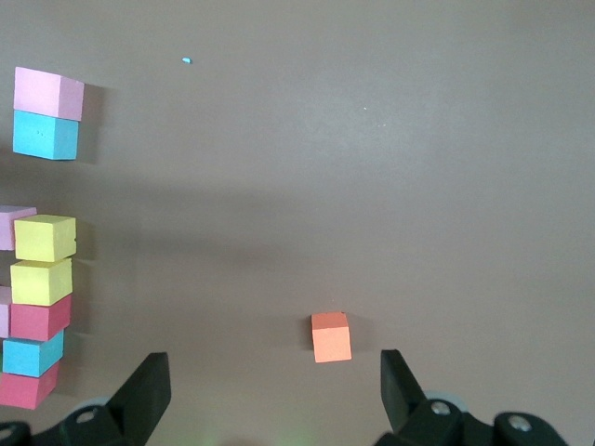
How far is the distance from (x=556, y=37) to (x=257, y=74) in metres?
0.466

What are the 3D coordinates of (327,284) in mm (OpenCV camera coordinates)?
(49, 105, 628)

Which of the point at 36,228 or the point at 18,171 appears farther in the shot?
the point at 18,171

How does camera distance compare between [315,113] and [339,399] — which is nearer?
[315,113]

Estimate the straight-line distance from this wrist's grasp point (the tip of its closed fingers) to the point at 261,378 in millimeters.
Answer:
550

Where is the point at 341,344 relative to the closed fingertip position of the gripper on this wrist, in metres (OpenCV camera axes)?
(0.079, 0.135, 0.421)

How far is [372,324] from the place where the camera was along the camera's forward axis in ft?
2.109

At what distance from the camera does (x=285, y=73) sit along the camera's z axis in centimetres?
56.1

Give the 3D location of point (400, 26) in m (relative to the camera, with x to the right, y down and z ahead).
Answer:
(0.155, -0.305, 0.549)

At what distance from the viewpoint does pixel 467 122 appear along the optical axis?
0.576 metres

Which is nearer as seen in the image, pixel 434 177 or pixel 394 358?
pixel 394 358

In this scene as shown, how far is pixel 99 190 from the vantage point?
59.4 cm

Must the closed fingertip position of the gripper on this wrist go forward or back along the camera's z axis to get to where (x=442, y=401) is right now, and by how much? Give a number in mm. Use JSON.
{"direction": "back", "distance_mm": 54}

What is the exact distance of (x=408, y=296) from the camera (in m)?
0.633

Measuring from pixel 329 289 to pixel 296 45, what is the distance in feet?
1.317

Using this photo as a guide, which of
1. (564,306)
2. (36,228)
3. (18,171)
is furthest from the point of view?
(564,306)

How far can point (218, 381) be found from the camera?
0.663m

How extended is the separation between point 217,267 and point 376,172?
313 millimetres

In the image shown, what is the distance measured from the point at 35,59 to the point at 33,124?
12.1 centimetres

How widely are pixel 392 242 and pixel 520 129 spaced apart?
0.897 ft

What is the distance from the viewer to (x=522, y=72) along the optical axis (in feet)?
1.843

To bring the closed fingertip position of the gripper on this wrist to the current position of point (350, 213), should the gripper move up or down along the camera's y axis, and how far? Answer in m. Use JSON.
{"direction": "up", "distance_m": 0.079}

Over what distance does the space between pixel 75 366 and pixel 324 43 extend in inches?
28.04

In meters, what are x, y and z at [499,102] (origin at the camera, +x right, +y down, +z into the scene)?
(0.320, -0.195, 0.571)

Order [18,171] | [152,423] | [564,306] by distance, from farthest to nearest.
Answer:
[564,306], [18,171], [152,423]

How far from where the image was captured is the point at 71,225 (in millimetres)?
592

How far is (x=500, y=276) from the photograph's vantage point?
0.626 m
